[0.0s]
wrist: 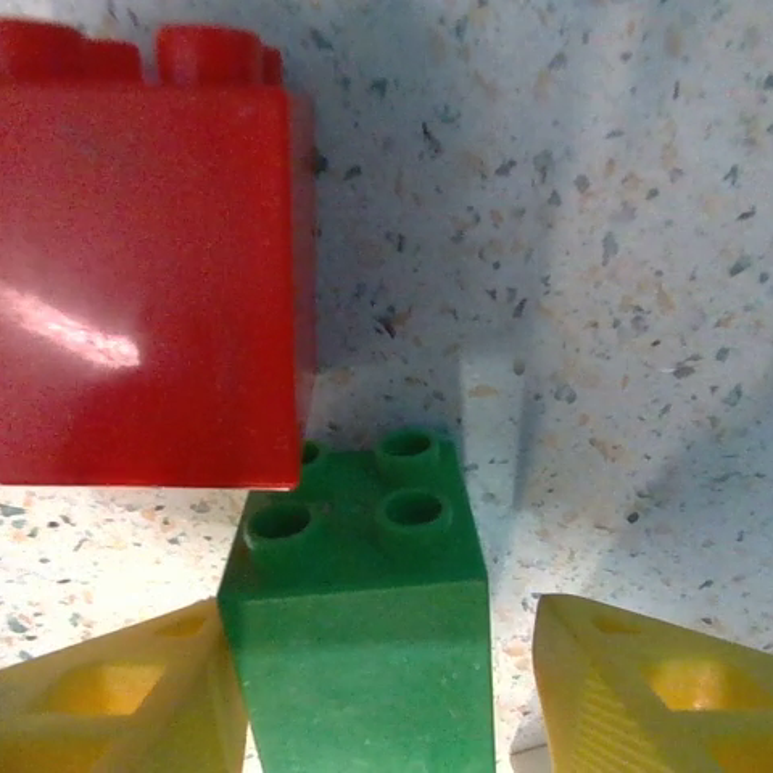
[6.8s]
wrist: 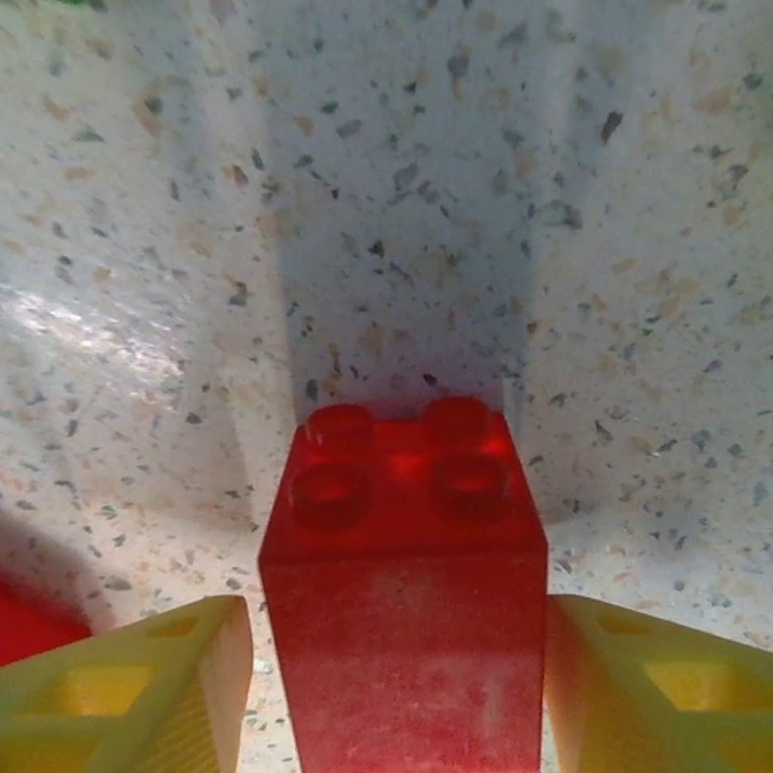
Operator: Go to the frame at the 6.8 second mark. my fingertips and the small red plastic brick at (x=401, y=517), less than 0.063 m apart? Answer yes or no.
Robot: yes
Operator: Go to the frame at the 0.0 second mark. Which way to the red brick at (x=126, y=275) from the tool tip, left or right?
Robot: left
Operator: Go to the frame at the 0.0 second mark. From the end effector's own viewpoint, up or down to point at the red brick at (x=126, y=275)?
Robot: up
